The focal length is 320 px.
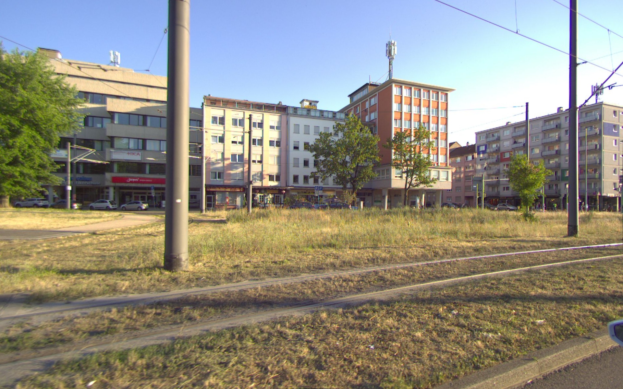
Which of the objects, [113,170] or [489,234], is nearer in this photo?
[489,234]

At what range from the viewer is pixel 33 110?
98.6 feet

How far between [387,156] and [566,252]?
50.0 meters

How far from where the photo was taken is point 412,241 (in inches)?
426

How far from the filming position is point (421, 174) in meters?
51.1

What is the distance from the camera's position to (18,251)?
856 cm

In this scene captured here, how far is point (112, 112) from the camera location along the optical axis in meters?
52.9

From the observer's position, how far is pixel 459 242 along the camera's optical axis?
34.3ft

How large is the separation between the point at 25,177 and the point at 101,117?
2771cm

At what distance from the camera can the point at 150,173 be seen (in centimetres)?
5447

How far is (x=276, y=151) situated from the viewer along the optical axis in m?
56.6

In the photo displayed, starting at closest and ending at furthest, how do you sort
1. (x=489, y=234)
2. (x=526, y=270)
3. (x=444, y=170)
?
(x=526, y=270) → (x=489, y=234) → (x=444, y=170)

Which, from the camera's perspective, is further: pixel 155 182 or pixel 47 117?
pixel 155 182

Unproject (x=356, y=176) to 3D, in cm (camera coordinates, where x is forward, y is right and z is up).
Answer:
(4961, 663, 304)

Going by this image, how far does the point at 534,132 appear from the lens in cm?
7498

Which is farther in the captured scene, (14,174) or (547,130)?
(547,130)

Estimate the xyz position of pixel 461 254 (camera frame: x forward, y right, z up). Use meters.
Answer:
(8.37, 3.88, -1.46)

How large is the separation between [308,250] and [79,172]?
199ft

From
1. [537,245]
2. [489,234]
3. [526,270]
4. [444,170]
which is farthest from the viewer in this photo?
[444,170]

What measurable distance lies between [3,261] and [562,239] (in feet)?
53.4

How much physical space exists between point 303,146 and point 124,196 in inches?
1348

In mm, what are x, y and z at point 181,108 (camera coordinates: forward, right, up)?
(6284, -2604, 1673)

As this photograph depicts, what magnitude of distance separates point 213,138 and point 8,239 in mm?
44533
